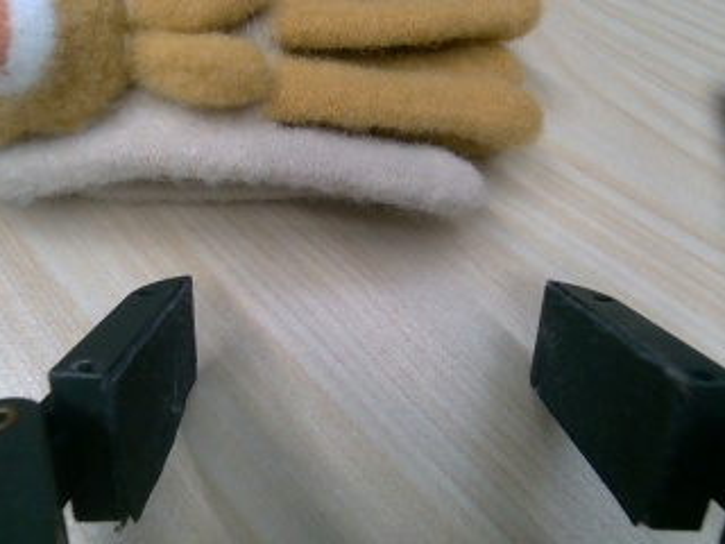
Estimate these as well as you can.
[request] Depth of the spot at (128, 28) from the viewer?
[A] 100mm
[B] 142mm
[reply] A
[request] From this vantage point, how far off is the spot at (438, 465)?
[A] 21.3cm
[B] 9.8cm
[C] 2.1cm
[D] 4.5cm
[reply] B
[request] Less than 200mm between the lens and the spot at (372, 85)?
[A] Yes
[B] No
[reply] A
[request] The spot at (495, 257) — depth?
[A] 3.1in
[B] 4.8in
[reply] B
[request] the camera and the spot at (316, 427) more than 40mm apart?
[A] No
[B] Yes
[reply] B
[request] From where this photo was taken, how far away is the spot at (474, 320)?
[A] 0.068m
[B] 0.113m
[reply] B
